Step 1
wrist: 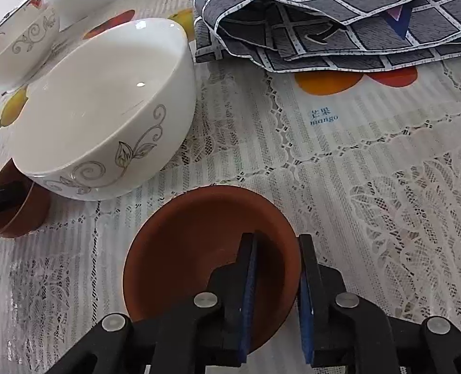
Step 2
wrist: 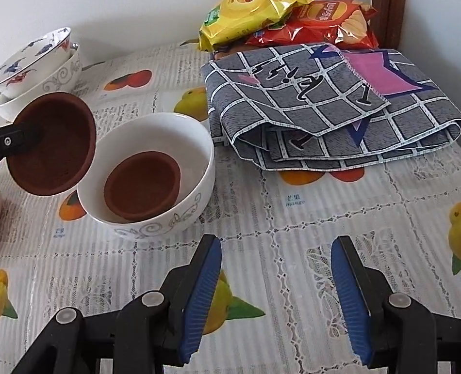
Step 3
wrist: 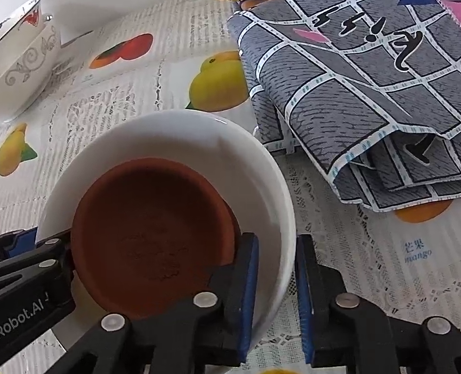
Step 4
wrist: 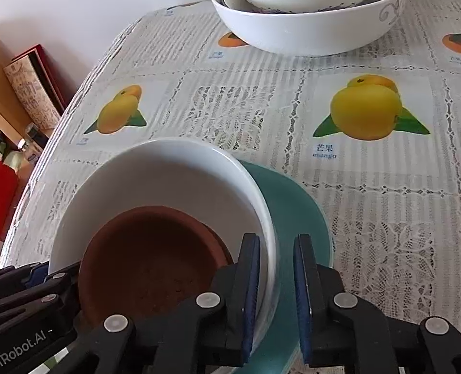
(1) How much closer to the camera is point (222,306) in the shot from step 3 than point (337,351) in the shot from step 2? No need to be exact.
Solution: 10 cm
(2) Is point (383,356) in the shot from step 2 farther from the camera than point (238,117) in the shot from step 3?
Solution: no
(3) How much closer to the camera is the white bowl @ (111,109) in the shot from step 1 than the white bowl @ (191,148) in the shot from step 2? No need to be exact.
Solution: 7 cm
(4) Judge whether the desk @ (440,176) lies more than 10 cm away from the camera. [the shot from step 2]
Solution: yes
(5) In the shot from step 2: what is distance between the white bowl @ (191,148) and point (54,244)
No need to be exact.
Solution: approx. 18 cm
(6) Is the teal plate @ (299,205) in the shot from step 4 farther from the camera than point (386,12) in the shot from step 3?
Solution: no
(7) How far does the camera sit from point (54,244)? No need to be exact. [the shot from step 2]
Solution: approx. 27 cm
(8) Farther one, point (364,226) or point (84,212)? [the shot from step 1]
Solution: point (84,212)
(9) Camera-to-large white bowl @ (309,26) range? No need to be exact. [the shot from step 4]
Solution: approx. 19 cm
